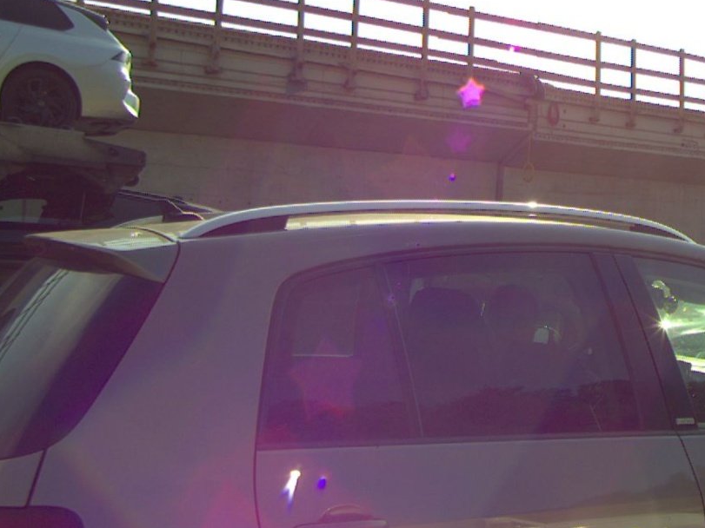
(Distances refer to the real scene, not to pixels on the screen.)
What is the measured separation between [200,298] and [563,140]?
60.8 feet

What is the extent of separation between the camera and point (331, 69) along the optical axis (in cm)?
1644

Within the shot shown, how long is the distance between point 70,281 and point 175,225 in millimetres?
219

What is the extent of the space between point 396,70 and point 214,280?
52.0 feet

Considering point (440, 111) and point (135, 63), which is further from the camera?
point (440, 111)

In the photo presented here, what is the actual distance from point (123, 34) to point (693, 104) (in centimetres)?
1645

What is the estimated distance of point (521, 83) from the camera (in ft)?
60.8

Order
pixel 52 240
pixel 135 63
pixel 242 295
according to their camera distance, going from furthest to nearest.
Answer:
1. pixel 135 63
2. pixel 242 295
3. pixel 52 240

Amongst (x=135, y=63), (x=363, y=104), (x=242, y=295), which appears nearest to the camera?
(x=242, y=295)

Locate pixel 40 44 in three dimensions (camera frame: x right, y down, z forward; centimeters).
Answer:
(-286, -194, 809)

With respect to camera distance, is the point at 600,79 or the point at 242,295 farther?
the point at 600,79

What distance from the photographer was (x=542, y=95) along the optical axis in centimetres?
1876

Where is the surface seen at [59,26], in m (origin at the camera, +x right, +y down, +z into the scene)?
(-2.76, -2.17, 8.31)

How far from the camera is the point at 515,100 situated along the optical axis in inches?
723

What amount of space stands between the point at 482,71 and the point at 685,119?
6.21 metres

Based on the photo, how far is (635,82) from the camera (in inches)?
781

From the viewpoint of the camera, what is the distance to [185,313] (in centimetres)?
159

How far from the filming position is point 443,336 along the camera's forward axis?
1.81m

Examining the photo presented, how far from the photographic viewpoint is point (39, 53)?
8090 mm

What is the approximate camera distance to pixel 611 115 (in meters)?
19.7

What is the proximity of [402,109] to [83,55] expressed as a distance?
9.59 meters

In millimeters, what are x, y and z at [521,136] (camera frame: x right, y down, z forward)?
(3760, -2706, 18705)
